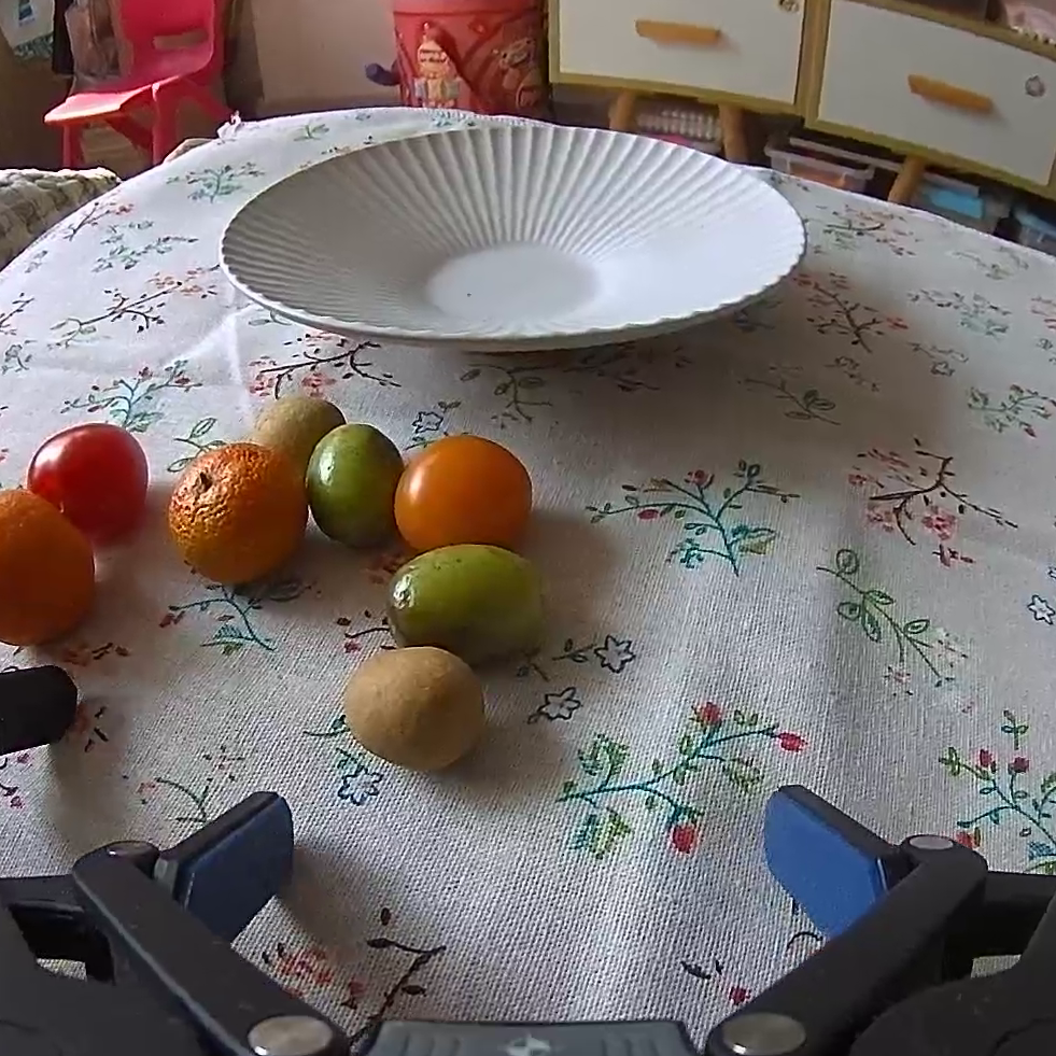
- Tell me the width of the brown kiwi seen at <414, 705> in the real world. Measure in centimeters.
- About 2.9 centimeters across.
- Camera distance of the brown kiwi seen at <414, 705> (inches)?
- The brown kiwi seen at <414, 705> sits about 6.0 inches away.
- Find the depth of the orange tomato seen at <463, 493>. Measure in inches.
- Somewhere near 7.4 inches.
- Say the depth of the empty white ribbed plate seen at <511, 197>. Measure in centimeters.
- Roughly 31.8 centimeters.
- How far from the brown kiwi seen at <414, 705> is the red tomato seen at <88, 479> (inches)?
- approx 4.8 inches
